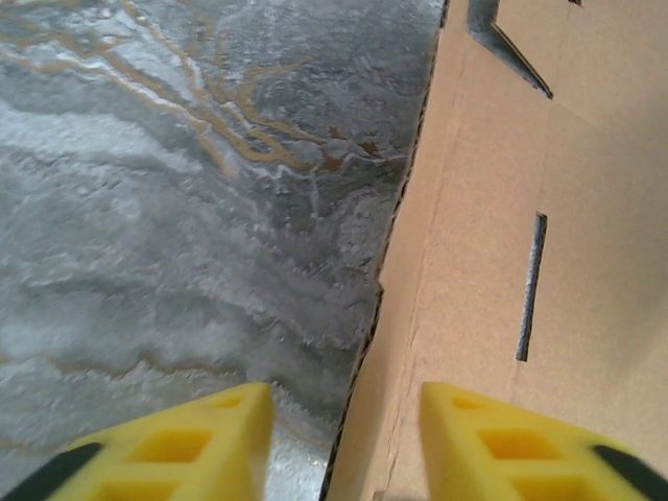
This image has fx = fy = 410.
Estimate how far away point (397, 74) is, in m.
0.142
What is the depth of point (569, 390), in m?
0.160
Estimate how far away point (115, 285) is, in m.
0.101
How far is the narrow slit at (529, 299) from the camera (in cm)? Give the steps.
Actual span: about 5.8 cm
Edge pixels: (521, 360), (542, 214)
Span in the image = sqrt((542 - 521)^2 + (360 - 214)^2) = 148 px
Depth = focal length * actual span / span in the image = 410 * 5.8 / 148 = 16.1 cm
